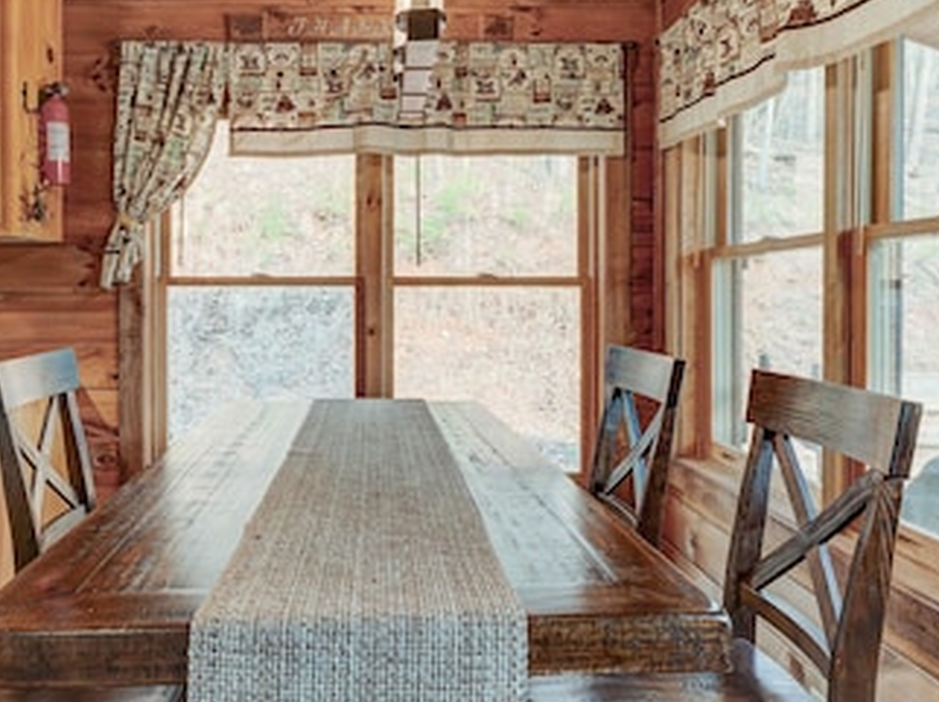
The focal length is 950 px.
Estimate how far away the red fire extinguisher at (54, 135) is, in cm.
296.9
